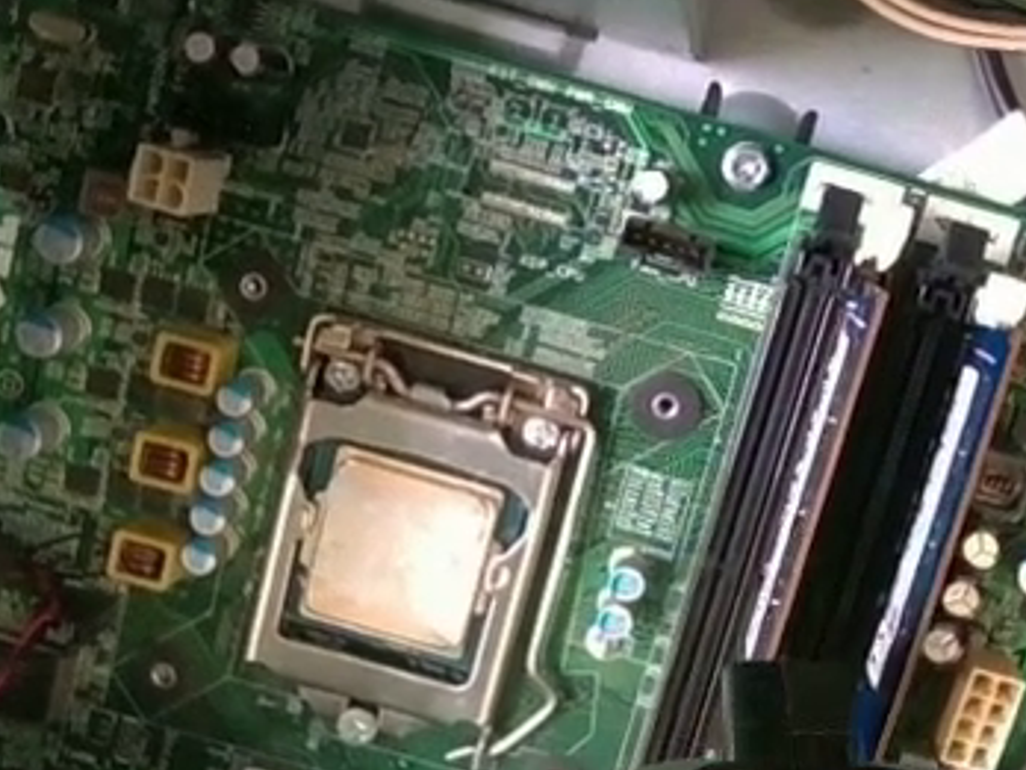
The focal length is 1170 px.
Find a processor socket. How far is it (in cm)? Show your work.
Pixel: (440, 455)
Edges: (388, 710), (459, 351)
Span in pixels = √((459 - 388)² + (710 - 351)²) = 366 px
Real span ≈ 6.7 cm
Depth = focal length · real span / span in pixels = 1170 · 6.7 / 366 = 21.4 cm
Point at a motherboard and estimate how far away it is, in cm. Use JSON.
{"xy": [305, 423], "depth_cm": 20.3}
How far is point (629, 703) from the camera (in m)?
0.214
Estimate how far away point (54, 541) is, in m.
0.208
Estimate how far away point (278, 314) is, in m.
0.204
